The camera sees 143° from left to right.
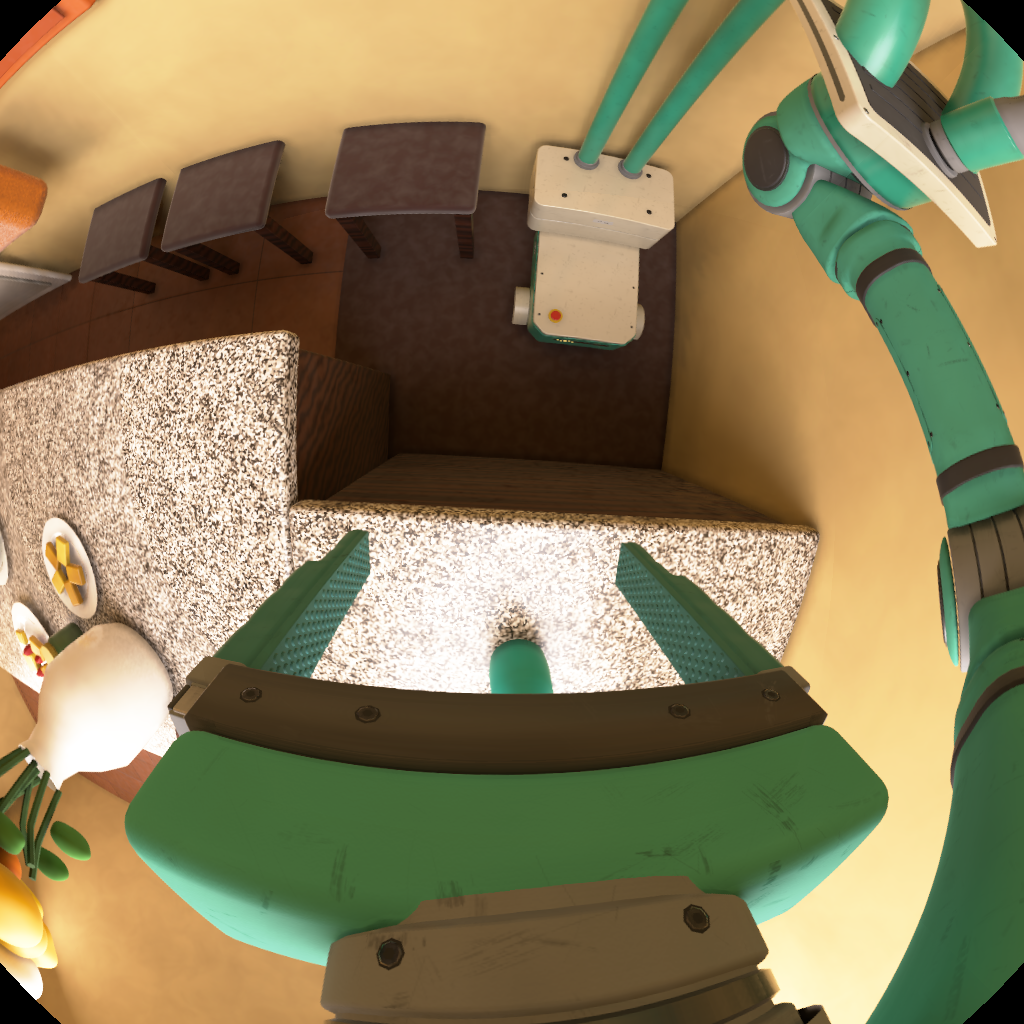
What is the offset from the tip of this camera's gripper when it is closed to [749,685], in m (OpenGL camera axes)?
(0.061, -0.015, 0.131)

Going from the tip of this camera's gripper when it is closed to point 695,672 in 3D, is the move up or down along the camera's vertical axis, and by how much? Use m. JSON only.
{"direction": "down", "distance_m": 0.031}

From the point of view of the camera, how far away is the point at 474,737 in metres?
0.062

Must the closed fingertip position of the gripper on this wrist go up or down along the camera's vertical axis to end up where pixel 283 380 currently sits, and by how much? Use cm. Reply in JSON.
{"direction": "up", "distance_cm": 24.1}

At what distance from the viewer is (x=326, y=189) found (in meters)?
1.152

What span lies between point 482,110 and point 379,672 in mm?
1440

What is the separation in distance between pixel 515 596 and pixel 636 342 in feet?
3.964

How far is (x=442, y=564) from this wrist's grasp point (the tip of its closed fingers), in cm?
48.7

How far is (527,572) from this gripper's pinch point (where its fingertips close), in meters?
0.492

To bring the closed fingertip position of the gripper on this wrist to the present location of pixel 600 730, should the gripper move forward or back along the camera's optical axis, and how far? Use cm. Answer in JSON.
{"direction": "back", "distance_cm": 14.2}

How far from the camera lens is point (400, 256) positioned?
4.307 ft

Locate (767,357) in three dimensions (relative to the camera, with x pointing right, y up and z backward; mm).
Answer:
(685, 414, -901)

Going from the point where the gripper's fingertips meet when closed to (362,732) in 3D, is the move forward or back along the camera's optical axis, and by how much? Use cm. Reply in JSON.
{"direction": "back", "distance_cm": 14.7}

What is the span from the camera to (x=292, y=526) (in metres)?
0.642

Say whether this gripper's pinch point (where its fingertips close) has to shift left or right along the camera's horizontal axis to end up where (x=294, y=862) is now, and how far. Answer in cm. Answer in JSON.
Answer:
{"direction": "left", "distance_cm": 1.8}

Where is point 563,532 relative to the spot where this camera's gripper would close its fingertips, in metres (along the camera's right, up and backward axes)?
(0.094, -0.010, -0.471)

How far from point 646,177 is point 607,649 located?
1335 millimetres

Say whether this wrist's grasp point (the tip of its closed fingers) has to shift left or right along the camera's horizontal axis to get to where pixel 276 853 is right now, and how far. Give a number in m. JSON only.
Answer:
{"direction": "left", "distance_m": 0.021}

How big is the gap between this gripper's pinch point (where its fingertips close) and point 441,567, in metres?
0.489

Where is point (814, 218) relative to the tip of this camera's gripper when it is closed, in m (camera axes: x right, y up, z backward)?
(0.292, 0.300, -0.034)
